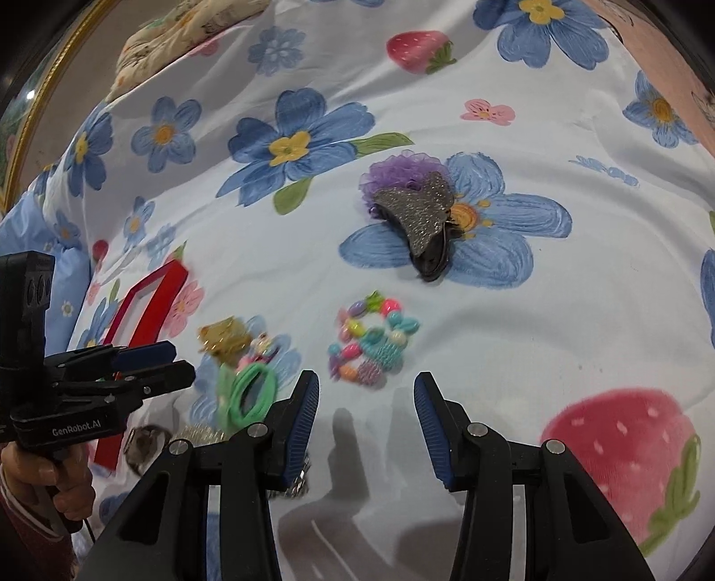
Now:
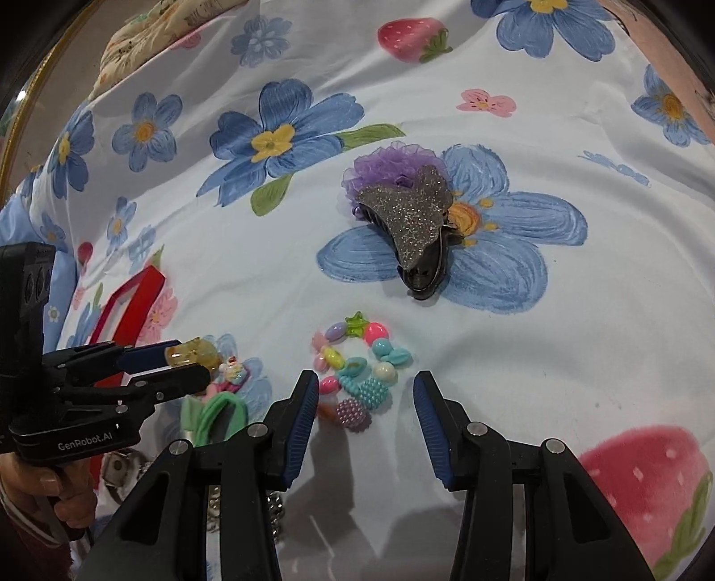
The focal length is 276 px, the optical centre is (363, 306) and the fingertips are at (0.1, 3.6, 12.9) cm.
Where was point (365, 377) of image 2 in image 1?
[382, 343]
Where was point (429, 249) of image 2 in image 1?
[434, 240]
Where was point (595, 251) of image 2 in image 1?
[579, 242]
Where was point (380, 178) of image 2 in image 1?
[393, 182]
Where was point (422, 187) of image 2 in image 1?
[428, 189]
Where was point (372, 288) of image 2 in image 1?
[387, 273]
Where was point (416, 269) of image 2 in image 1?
[424, 256]
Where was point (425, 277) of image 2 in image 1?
[432, 263]
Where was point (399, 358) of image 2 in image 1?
[410, 325]
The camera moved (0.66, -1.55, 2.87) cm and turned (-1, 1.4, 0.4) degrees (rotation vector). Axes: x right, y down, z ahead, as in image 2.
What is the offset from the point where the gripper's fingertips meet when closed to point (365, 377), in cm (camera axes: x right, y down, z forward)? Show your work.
Same point in image 1: (382, 343)
Lens distortion: small
Corrected for the turn = (382, 343) rotated by (1, -1.4, -0.4) degrees = (375, 338)
Shift in y = 338 - 377 = -39 px
Pixels from centre = 338 - 306 = 32 px
Depth = (focal length · move down - pixels from centre · move ahead) / shift = (276 · (-1.55) - 32 · 2.87) / (-39) = (-427.8 - 91.84) / (-39) = -519.64 / (-39) = 13.3 cm
Right of the camera = (x - centre x) · depth / focal length = (365 - 363) · 13.3 / 276 = 0.1 cm
Down from the camera = (y - centre y) · depth / focal length = (377 - 306) · 13.3 / 276 = 3.4 cm
From the fingertips = (right, down, depth) - fingertips = (0.1, 3.4, 13.3) - (0.1, 3.6, 12.9) = (0.0, -0.2, 0.4) cm
Between the fingers? yes
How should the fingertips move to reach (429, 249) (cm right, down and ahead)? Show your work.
Same point in image 1: (434, 240)
Lens distortion: too large to triangulate
Depth ≈ 12.9 cm
Right of the camera ≈ 3.2 cm
Down from the camera ≈ -2.8 cm
From the fingertips = (right, down, depth) - fingertips = (3.2, -2.8, 12.9) - (0.1, 3.6, 12.9) = (3.1, -6.4, 0.0) cm
Between the fingers? no
